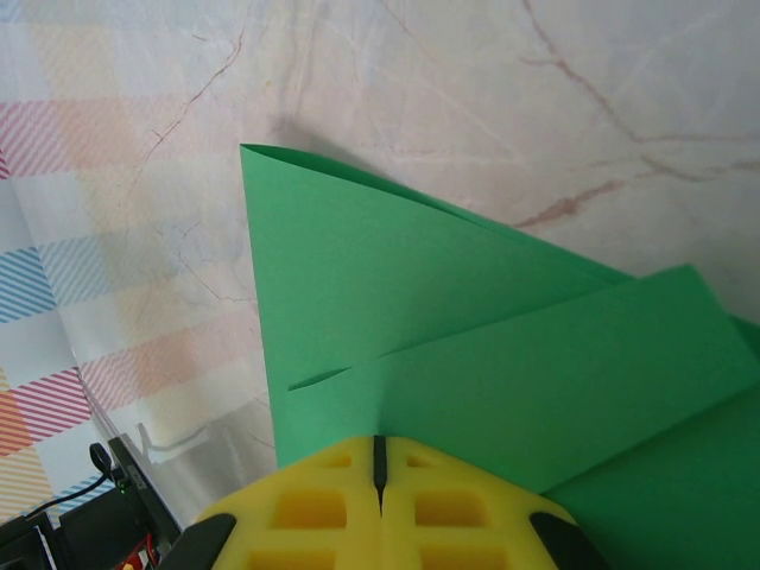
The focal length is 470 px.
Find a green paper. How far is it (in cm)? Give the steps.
Pixel: (537, 397)
Edge pixels: (502, 322), (552, 487)
Span in the image = sqrt((552 - 502)**2 + (487 - 322)**2) = 172 px
Actual span ~ 2.5 cm
Depth = focal length * actual span / span in the image = 470 * 2.5 / 172 = 6.8 cm
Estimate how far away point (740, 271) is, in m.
0.042
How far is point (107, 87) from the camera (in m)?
0.165
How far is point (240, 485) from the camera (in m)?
0.187
